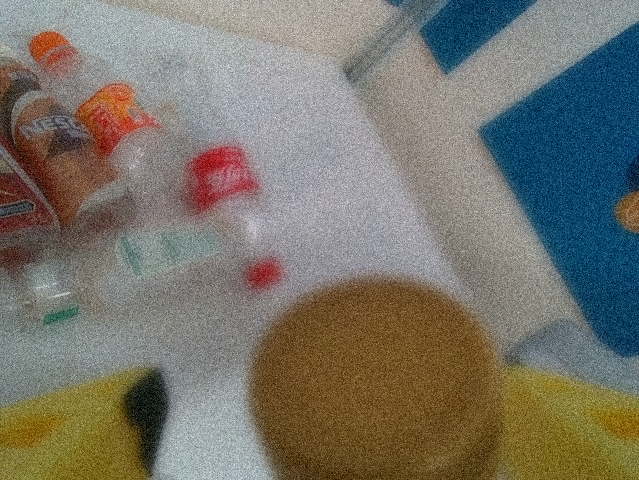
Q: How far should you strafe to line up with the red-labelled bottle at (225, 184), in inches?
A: Left: 3.4 inches.
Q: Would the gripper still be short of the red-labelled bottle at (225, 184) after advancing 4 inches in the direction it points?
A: Yes.
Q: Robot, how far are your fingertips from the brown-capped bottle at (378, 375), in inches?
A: 1.0 inches.
